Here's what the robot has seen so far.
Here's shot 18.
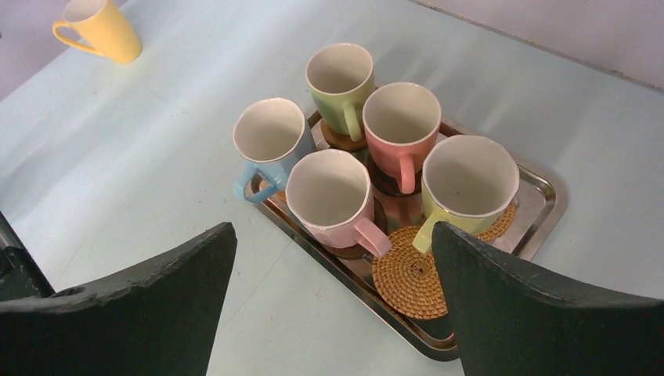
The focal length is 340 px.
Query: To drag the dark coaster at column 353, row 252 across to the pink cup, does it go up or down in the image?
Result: up
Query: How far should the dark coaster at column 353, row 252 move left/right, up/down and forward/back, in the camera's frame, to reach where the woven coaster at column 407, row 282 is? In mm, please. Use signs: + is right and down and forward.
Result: [+59, +28, -25]
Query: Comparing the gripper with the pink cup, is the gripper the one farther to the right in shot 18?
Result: no
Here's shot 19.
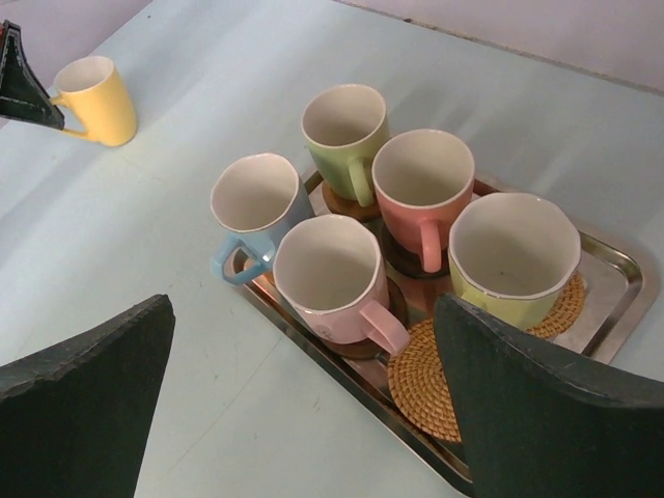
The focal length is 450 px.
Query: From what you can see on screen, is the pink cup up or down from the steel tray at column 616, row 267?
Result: up
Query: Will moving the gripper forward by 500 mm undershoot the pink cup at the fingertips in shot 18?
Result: no
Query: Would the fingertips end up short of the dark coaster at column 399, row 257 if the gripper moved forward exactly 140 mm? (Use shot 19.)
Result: yes
